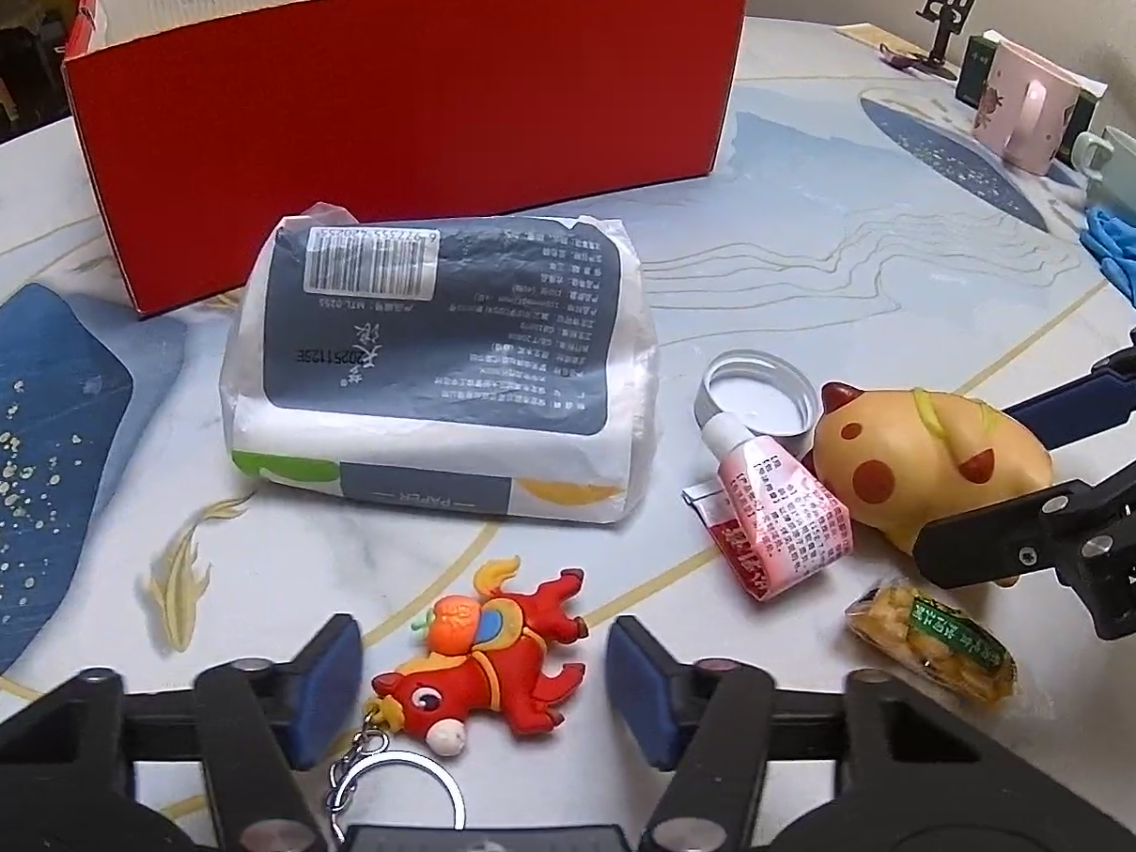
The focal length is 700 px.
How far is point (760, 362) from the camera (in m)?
0.22
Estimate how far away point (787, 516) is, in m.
0.16
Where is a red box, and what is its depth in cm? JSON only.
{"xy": [398, 91], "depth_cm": 22.2}
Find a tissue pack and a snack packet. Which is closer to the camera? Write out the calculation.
Tissue pack: pixel (436, 364), depth: about 18.3 cm
Snack packet: pixel (929, 650), depth: about 15.1 cm
Compare the depths: 15.1 < 18.3
Answer: snack packet
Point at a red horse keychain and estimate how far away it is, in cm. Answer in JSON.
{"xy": [492, 673], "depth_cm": 15.0}
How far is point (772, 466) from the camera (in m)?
0.17
